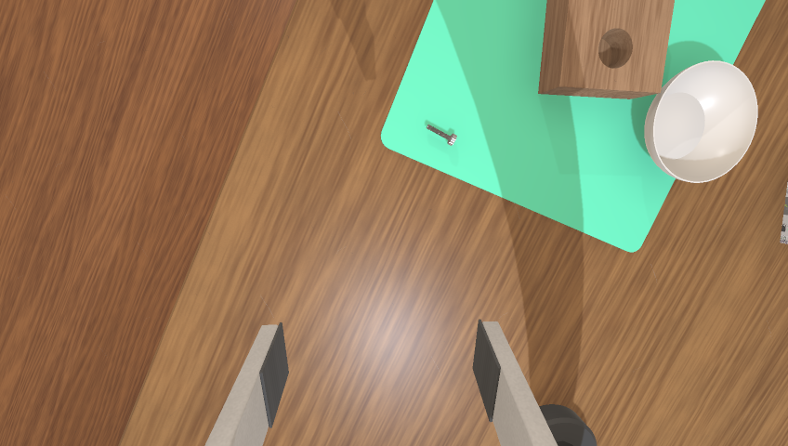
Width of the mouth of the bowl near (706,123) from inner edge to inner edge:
0.10 m
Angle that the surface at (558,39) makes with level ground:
90 deg
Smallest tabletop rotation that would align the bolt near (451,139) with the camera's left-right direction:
26 deg
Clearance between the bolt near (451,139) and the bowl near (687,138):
0.16 m
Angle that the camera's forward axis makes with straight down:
13 deg
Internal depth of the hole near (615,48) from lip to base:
0.02 m
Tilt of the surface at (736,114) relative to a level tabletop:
58 deg
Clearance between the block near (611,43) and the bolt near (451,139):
0.08 m
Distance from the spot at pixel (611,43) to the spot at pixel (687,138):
0.12 m
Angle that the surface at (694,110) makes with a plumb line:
90 deg
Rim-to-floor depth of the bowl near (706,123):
0.03 m
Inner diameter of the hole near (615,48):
0.03 m
